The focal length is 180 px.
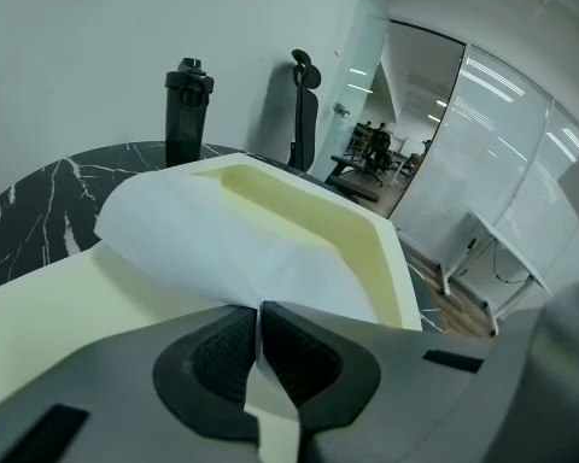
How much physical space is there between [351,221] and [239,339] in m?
0.242

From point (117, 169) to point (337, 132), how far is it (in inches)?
71.03

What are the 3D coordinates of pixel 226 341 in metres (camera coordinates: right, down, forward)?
(-0.027, 0.052, 0.074)

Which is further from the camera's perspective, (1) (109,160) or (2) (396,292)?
(1) (109,160)

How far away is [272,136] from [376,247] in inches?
40.27

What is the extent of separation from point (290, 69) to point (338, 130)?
3.149ft

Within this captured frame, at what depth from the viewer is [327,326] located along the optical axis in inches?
3.11

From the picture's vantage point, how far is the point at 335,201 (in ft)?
0.933

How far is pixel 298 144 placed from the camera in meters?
0.807

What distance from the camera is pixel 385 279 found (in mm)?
193

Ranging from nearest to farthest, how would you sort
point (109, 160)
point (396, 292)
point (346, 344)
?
point (346, 344)
point (396, 292)
point (109, 160)

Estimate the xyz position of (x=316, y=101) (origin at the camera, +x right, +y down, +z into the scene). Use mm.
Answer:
(196, -808, 997)

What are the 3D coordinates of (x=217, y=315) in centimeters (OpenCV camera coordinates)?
(-3.6, 4.5, 8.6)

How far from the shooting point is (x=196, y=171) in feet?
0.735

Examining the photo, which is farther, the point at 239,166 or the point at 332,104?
the point at 332,104

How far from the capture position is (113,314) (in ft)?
0.349

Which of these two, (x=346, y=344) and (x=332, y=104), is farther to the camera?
(x=332, y=104)

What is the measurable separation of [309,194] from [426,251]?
240.8 centimetres

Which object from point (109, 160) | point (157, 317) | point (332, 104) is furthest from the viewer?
point (332, 104)

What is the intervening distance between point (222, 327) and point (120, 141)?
0.702 metres

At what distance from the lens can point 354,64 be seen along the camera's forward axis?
4.003 feet

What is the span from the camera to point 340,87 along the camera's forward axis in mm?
1281

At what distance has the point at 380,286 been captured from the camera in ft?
0.640
